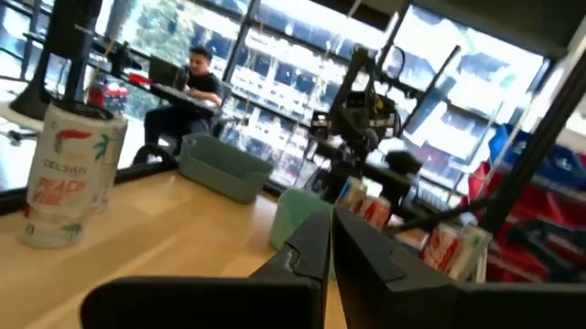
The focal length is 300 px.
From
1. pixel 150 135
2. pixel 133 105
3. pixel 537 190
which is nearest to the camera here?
pixel 537 190

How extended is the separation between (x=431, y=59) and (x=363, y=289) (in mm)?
3565

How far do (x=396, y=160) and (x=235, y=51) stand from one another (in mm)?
2857

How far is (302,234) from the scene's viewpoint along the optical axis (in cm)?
7.9

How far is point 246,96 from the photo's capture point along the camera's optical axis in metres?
3.487

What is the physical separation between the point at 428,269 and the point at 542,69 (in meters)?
3.762

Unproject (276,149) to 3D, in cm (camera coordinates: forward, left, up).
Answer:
(351.7, 23.4, 21.5)

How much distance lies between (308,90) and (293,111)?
11.69 inches

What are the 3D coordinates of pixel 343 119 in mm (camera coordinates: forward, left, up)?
(576, -93, 94)

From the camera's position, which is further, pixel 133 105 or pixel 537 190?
pixel 133 105

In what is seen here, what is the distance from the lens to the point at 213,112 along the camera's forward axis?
6.640ft

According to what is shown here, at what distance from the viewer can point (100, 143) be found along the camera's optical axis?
308 millimetres

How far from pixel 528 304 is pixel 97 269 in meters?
0.389

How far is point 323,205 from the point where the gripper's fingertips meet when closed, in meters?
0.473

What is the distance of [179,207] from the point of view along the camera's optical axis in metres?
0.515

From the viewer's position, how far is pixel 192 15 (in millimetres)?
3406

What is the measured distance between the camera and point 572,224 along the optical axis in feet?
6.729

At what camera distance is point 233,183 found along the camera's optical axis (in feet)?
2.071

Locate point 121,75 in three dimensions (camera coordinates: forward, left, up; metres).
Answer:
(2.093, 1.242, 0.658)

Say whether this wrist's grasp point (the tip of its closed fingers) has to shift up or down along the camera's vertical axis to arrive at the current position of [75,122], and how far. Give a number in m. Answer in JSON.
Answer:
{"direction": "up", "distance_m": 0.062}

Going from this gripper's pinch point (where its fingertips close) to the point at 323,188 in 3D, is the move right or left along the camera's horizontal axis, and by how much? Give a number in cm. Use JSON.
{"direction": "right", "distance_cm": 6.3}

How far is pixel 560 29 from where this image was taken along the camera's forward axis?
2723 mm

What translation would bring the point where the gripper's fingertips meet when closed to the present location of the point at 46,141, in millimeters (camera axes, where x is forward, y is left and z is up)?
(176, 253, 45)

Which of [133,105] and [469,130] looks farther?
[133,105]

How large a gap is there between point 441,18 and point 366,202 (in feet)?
10.419

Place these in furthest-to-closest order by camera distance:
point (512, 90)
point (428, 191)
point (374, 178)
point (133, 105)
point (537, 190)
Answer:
point (133, 105)
point (512, 90)
point (537, 190)
point (428, 191)
point (374, 178)

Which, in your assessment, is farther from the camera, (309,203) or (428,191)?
(428,191)
